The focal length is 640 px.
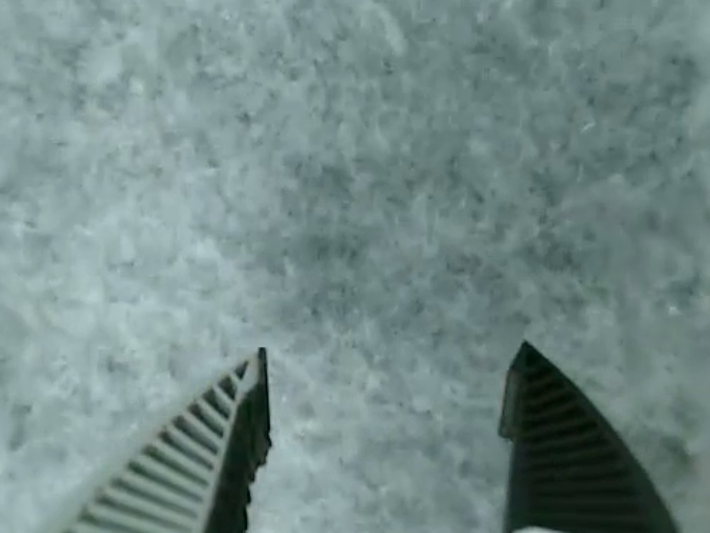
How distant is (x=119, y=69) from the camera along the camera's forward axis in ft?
0.409

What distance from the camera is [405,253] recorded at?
13.5 cm

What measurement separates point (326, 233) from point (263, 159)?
0.064 feet

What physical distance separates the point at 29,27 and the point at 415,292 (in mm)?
91

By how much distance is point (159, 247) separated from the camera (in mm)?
132

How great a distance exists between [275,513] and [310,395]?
30 mm

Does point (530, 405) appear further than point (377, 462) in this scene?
No

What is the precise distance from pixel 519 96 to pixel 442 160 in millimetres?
20

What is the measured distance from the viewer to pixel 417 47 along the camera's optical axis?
0.128 m

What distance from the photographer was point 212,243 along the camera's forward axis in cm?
13.2

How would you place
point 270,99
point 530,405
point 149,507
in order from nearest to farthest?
point 149,507 < point 530,405 < point 270,99

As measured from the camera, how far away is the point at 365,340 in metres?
0.139

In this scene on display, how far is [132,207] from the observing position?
0.130 meters

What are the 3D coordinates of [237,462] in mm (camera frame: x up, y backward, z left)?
(-30, -99, 18)

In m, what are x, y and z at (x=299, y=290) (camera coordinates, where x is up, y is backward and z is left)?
(-0.005, -0.136, 0.012)

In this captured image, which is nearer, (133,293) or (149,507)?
(149,507)

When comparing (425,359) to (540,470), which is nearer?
(540,470)

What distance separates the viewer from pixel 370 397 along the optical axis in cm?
14.2

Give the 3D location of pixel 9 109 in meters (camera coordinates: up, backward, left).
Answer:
(0.030, -0.125, 0.067)

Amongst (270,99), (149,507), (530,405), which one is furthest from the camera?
(270,99)

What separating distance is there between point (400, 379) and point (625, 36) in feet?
0.274

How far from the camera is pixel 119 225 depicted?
13.0cm

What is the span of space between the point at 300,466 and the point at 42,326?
2.48 inches
